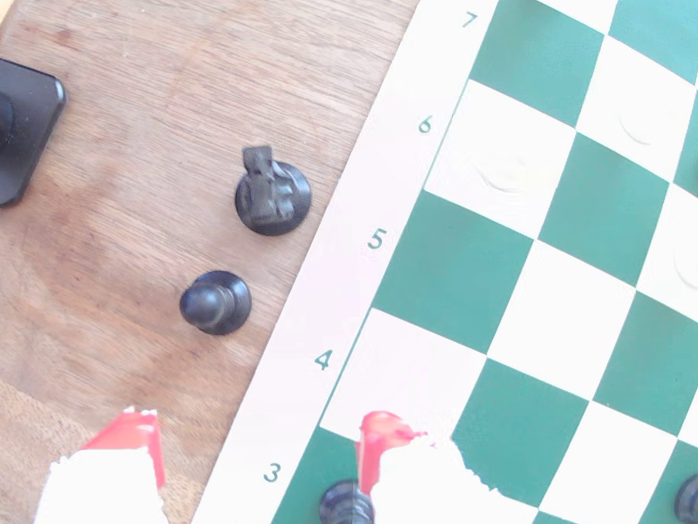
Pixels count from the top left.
[request] Need depth of the spot at pixel <490, 134> from the camera. No need to be exact. Write numbers in words.
[reply] twenty centimetres
[request] Find the depth of the spot at pixel <100, 31>. No need to be exact. Write numbers in words.
[reply] twenty centimetres
[request] Checking: how far is the spot at pixel <505, 49> from my camera right now? No need to be exact. Write numbers in words.
[reply] twenty centimetres
[request] What depth does the camera see the spot at pixel <168, 200> at? No need to be exact. Write numbers in words.
[reply] twenty centimetres
[request] Report the depth value at the spot at pixel <170, 317>. No need to be exact. Write numbers in words.
[reply] twenty centimetres
